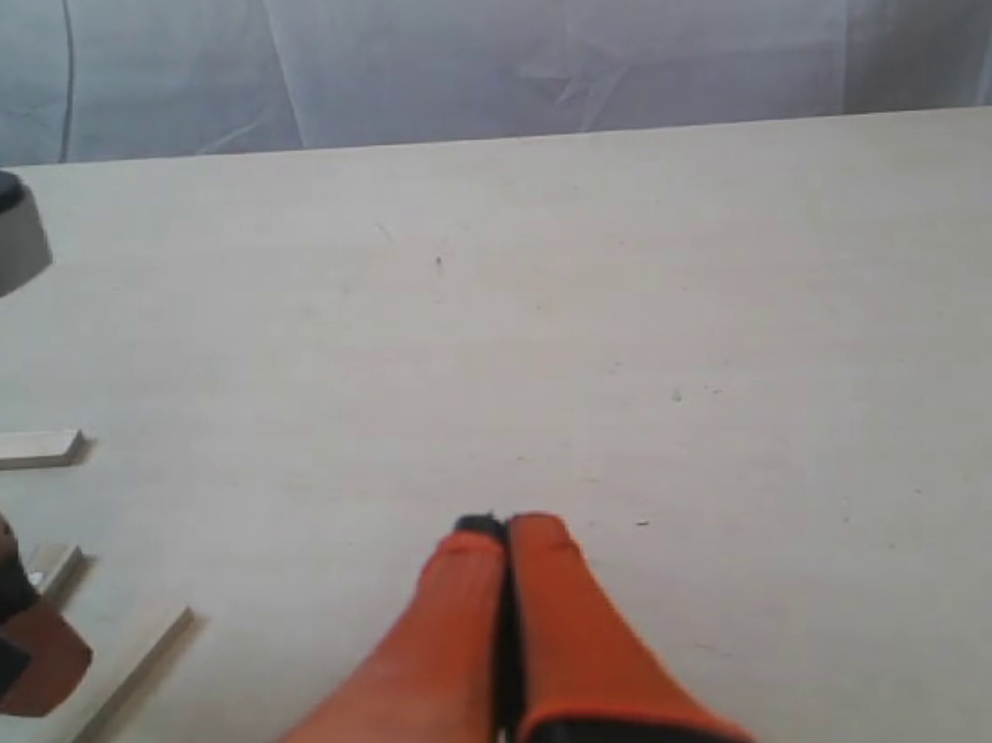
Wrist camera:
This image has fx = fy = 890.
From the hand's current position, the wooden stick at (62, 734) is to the left.
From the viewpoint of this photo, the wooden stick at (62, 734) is 29.8 cm away.
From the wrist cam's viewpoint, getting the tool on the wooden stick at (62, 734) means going down.
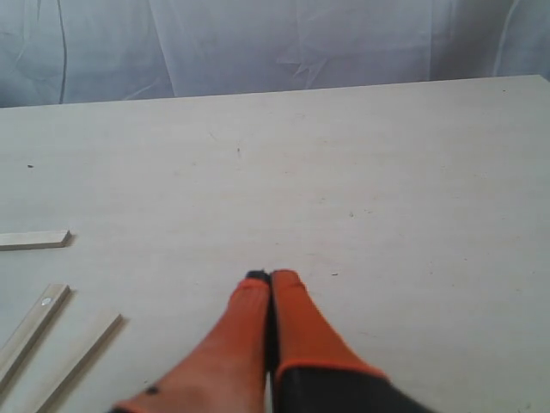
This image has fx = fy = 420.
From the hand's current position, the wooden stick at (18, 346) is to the left.
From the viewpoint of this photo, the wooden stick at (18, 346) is 32.0 cm away.
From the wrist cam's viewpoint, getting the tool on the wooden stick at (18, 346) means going down.
